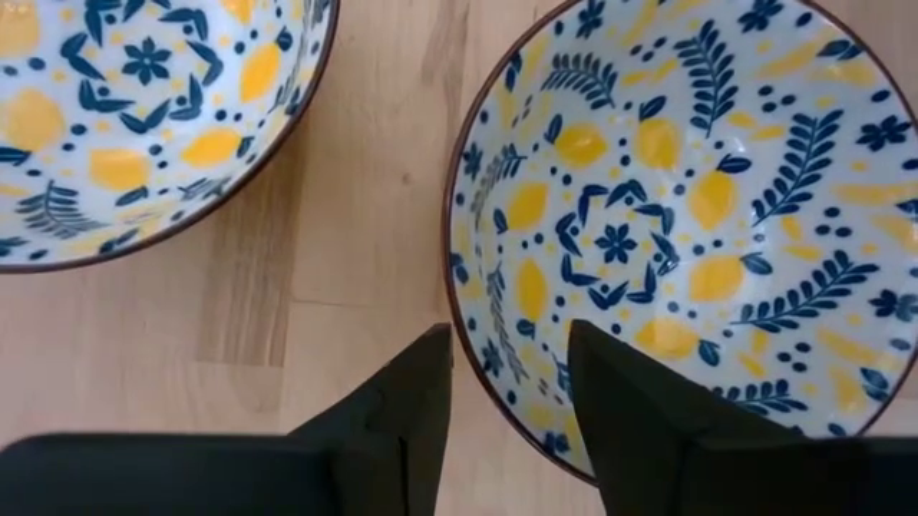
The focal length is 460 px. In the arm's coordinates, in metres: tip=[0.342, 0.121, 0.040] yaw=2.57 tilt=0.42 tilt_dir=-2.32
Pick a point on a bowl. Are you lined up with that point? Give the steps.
Bowl: at (158, 88)
Spot straight below the gripper: (481, 320)
Offset right in the image ≈ -0.104 m
Offset up in the image ≈ 0.075 m
Image right, in the arm's axes = (cos(yaw), sin(yaw)) = (cos(2.57), sin(2.57)) = (-0.841, 0.541)
Image up, in the arm's axes = (-sin(yaw), cos(yaw)) = (-0.541, -0.841)
Move = offset right × image right + offset up × image up = -0.104 × (-0.841, 0.541) + 0.075 × (-0.541, -0.841) = (0.047, -0.119) m
Target = tip + move = (0.342, 0.121) + (0.047, -0.119) = (0.389, 0.002) m
Distance to move = √(0.047² + (-0.119)²) = 0.128 m
Lined up (within 0.02 m)? 0.128 ≥ 0.02, so no
